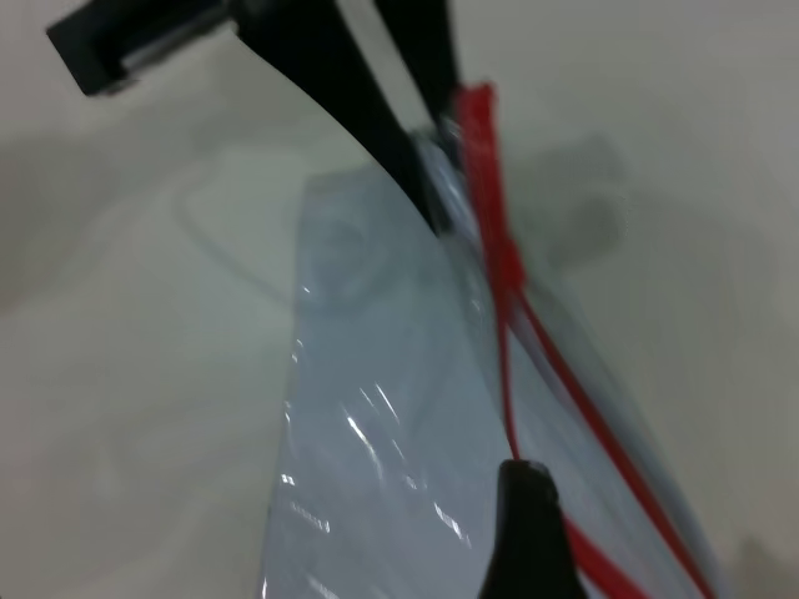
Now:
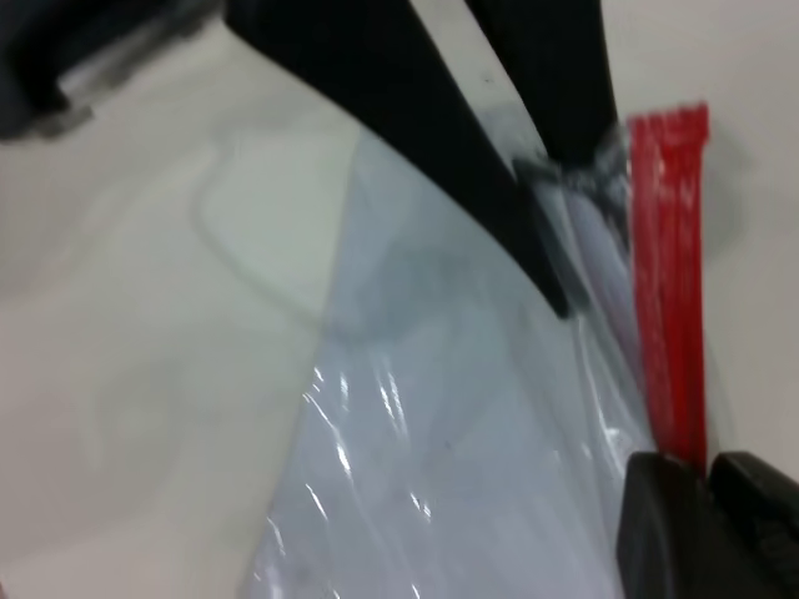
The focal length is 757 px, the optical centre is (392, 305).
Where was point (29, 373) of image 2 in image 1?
[44, 427]
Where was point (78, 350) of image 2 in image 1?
[92, 406]
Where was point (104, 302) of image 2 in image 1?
[119, 363]
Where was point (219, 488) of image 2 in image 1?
[222, 536]
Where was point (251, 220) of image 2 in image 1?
[259, 293]
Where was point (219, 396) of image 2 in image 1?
[224, 451]
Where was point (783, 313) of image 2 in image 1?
[720, 391]
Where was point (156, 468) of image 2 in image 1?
[164, 517]
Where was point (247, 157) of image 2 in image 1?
[257, 237]
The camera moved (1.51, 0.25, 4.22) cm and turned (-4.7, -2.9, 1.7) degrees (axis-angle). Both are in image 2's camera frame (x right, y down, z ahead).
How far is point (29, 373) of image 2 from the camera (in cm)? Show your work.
In image 1: (44, 427)
Lens distortion: small
Corrected for the turn = (44, 427) rotated by (4.7, 2.9, -1.7) degrees = (95, 371)
Shift in x = 95 - 29 = 66 px
Pixels from centre = 95 - 392 = -297 px
Depth = (focal length · move right - pixels from centre · move ahead) / shift = (757 · 1.51 - (-297) · 4.22) / 66 = (1143.07 - (-1253.34)) / 66 = 2396.41 / 66 = 36.3 cm
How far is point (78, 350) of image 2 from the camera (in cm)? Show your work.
In image 1: (92, 406)
Lens distortion: small
Corrected for the turn = (92, 406) rotated by (4.7, 2.9, -1.7) degrees = (140, 350)
Shift in x = 140 - 78 = 62 px
Pixels from centre = 140 - 392 = -252 px
Depth = (focal length · move right - pixels from centre · move ahead) / shift = (757 · 1.51 - (-252) · 4.22) / 62 = (1143.07 - (-1063.44)) / 62 = 2206.51 / 62 = 35.6 cm
